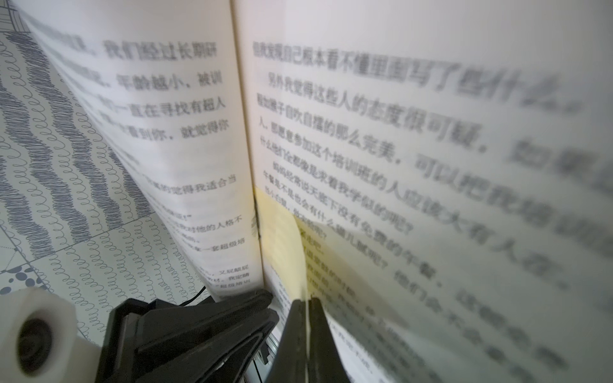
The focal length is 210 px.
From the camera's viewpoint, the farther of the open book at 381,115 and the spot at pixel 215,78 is the spot at pixel 215,78.
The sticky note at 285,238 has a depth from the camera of 10 cm.
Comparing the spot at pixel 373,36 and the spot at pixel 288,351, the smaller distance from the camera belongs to the spot at pixel 373,36.
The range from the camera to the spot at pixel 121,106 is 7 cm.
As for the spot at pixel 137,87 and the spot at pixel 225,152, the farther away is the spot at pixel 225,152.
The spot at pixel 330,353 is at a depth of 6 cm.
